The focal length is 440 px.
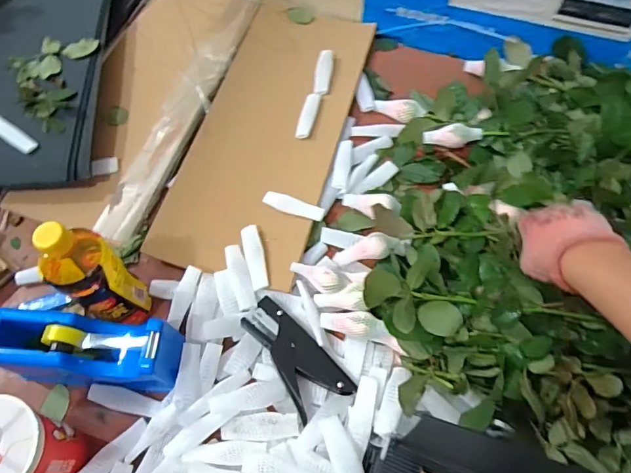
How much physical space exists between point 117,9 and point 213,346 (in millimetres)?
692

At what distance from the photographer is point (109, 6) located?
825 mm

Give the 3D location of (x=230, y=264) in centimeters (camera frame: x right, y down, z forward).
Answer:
(-11.2, 3.8, 57.6)

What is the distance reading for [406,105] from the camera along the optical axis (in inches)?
28.75

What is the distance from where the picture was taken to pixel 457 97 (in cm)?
70.5

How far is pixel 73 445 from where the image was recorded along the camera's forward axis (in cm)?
45.5

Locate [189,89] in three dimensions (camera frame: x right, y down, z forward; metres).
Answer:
(-0.206, -0.238, 0.716)

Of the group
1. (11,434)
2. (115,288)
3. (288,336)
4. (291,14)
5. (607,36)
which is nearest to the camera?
(11,434)

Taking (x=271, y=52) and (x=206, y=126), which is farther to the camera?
(x=271, y=52)

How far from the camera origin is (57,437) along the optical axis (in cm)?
42.0

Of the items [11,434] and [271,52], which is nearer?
[11,434]

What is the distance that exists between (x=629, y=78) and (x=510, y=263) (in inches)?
15.10

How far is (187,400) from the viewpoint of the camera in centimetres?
48.1

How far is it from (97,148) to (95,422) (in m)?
0.394

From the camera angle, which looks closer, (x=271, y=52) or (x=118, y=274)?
(x=118, y=274)

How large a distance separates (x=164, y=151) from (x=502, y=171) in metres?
0.497

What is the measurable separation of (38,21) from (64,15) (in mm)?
71

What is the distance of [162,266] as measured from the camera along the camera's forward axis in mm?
604

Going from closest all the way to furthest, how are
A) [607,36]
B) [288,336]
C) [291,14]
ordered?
[288,336] < [607,36] < [291,14]

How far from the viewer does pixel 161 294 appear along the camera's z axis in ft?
1.853

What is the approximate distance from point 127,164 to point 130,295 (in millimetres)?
263

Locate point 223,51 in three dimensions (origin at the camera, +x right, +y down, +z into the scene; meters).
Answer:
(-0.161, -0.318, 0.767)

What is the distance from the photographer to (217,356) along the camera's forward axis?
518mm
